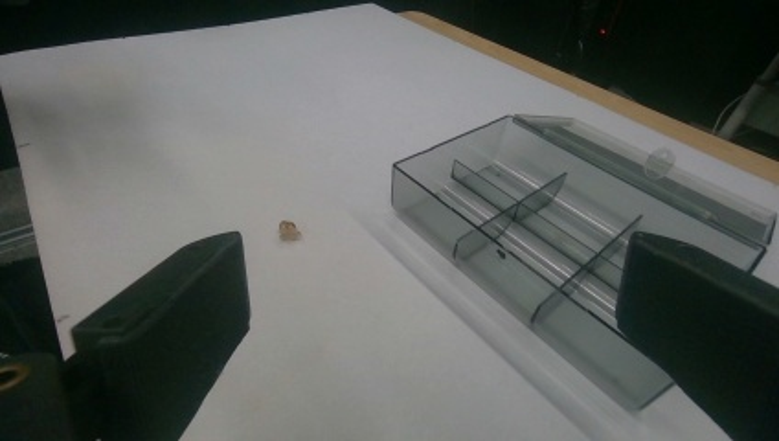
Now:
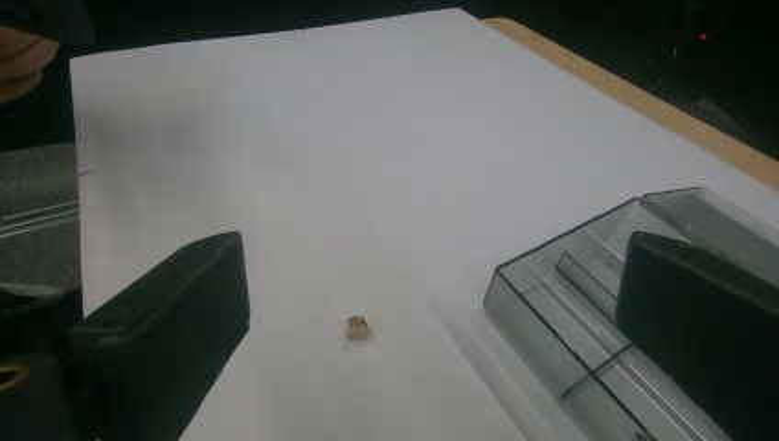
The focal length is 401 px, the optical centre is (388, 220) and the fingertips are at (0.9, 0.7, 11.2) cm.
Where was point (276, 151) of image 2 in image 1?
[209, 118]
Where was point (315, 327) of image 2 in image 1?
[251, 235]
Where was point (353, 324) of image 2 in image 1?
[284, 227]
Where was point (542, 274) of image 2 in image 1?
[442, 182]
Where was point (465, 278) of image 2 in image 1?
[379, 193]
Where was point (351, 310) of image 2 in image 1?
[282, 221]
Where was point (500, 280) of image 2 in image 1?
[400, 173]
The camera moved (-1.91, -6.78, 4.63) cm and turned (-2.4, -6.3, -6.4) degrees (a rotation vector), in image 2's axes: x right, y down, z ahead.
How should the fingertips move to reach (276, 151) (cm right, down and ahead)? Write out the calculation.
Same point in image 1: (209, 118)
Lens distortion: small
Corrected for the turn = (209, 118) rotated by (2.4, 6.3, 6.4) degrees = (271, 88)
Parallax in y = 88 − 151 = -63 px
Pixels from centre = 88 − 220 = -132 px
Depth = (focal length × move down − pixels from centre × move ahead) ÷ parallax = (401 × (-6.78) − (-132) × 4.63) ÷ (-63) = (-2718.78 − (-611.16)) ÷ (-63) = -2107.62 ÷ (-63) = 33.5 cm
Right of the camera = (x − centre x) × depth ÷ focal length = (276 − 388) × 33.5 ÷ 401 = -9.4 cm
Down from the camera = (y − centre y) × depth ÷ focal length = (151 − 220) × 33.5 ÷ 401 = -5.8 cm
Offset = (right, down, depth) − fingertips = (-9.4, -5.8, 33.5) − (0.9, 0.7, 11.2) = (-10.3, -6.5, 22.3) cm
Between the fingers? no
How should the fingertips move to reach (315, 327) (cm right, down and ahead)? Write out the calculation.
Same point in image 1: (251, 235)
Lens distortion: small
Corrected for the turn = (251, 235) rotated by (2.4, 6.3, 6.4) degrees = (299, 206)
Parallax in y = 206 − 327 = -121 px
Pixels from centre = 206 − 220 = -14 px
Depth = (focal length × move down − pixels from centre × move ahead) ÷ parallax = (401 × (-6.78) − (-14) × 4.63) ÷ (-121) = (-2718.78 − (-64.82)) ÷ (-121) = -2653.96 ÷ (-121) = 21.9 cm
Right of the camera = (x − centre x) × depth ÷ focal length = (315 − 388) × 21.9 ÷ 401 = -4.0 cm
Down from the camera = (y − centre y) × depth ÷ focal length = (327 − 220) × 21.9 ÷ 401 = 5.8 cm
Offset = (right, down, depth) − fingertips = (-4.0, 5.8, 21.9) − (0.9, 0.7, 11.2) = (-4.9, 5.1, 10.7) cm
Between the fingers? no
